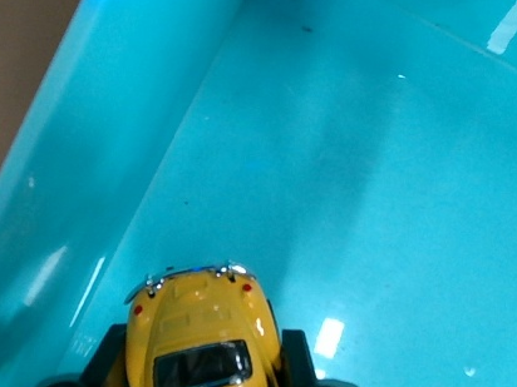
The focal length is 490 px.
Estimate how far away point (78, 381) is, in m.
0.123
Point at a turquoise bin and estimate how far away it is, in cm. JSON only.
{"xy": [358, 88], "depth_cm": 19.3}
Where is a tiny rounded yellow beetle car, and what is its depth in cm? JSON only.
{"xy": [202, 340], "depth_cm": 12.4}
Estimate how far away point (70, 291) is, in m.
0.173
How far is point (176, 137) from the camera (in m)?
0.197
